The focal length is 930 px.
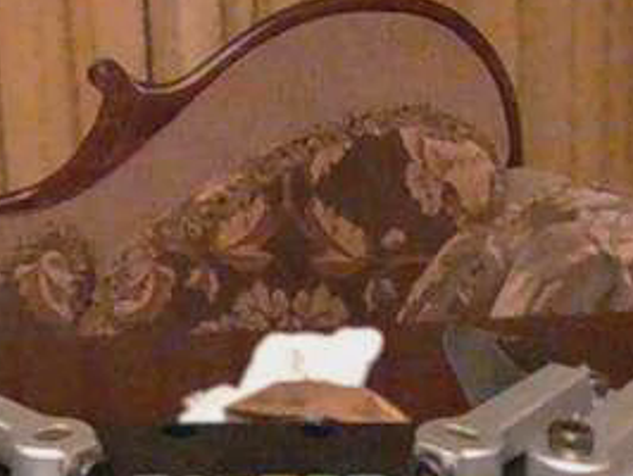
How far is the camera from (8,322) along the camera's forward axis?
1554 mm

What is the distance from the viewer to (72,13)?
2236mm

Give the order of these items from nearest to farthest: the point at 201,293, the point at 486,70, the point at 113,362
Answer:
the point at 113,362 → the point at 201,293 → the point at 486,70

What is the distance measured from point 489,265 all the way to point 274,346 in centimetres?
78.2

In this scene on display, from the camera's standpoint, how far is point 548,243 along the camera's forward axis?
1.23 metres

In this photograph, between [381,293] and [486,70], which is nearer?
[381,293]

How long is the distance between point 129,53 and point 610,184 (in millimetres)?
1297

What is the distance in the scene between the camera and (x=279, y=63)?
1792 millimetres

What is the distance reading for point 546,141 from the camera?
253.4 centimetres

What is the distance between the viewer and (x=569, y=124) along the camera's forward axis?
2.53 m

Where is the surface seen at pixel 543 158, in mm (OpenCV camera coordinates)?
(587, -215, 2535)

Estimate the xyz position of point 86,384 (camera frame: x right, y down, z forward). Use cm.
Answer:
(-13.7, 8.8, 55.7)

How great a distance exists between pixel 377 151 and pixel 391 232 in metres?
0.14

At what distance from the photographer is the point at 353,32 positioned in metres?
1.81

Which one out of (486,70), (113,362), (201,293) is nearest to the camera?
(113,362)

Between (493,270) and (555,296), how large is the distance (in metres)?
0.19

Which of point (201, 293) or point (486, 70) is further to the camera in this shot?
point (486, 70)

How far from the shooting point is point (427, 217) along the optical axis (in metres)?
1.59

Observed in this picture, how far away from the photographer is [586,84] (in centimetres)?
250.7

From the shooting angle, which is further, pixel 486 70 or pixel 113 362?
pixel 486 70

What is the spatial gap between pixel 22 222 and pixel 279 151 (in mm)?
538

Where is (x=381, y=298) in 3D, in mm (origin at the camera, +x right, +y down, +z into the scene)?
(103, 97, 1584)

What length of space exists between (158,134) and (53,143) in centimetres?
61.7
